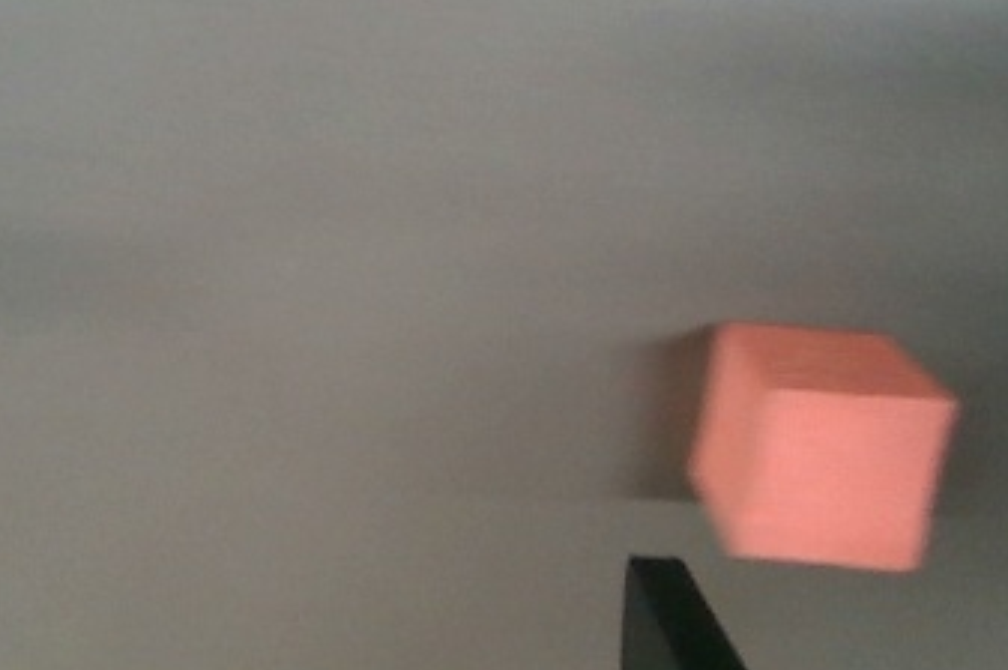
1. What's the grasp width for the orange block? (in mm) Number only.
82
